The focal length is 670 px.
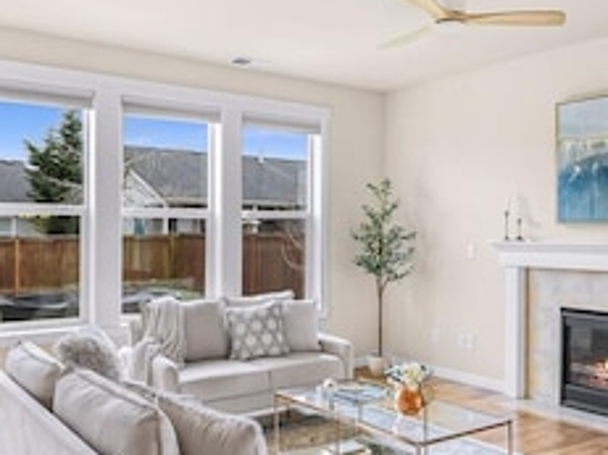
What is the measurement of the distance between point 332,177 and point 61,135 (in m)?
2.41

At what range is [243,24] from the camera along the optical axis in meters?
4.45

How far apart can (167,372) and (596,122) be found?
3.36 m

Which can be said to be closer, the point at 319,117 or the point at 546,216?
the point at 546,216

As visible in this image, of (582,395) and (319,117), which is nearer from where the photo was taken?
(582,395)

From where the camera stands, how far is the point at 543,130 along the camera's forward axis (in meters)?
5.10

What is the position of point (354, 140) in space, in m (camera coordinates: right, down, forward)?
(0.48, -0.82, 6.35)

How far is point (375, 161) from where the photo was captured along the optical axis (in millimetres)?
6499

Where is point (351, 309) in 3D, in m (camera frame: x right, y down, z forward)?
(0.46, 0.78, 6.40)

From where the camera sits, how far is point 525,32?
4.63m

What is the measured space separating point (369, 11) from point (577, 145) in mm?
1850

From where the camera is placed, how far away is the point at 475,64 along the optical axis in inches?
217

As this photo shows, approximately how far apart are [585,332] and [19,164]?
4201 mm

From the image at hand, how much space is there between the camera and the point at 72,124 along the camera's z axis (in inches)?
193

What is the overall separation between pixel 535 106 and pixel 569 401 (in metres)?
2.23

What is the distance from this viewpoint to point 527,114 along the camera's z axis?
5219mm

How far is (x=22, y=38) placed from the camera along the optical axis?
15.2 ft

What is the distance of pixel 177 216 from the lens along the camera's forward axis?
539cm

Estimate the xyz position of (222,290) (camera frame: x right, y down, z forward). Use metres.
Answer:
(-0.66, 0.52, 5.56)

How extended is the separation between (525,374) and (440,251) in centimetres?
132
